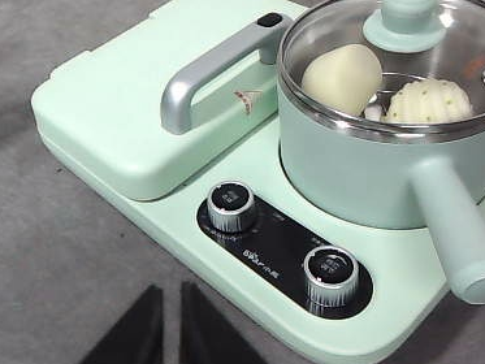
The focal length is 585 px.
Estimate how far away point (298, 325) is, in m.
0.36
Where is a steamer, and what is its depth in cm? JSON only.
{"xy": [381, 159], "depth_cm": 35.3}
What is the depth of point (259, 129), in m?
0.48
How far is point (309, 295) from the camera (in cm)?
36.4
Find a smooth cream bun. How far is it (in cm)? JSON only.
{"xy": [340, 78], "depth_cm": 41.5}
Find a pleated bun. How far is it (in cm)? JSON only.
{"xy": [427, 100], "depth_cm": 38.1}
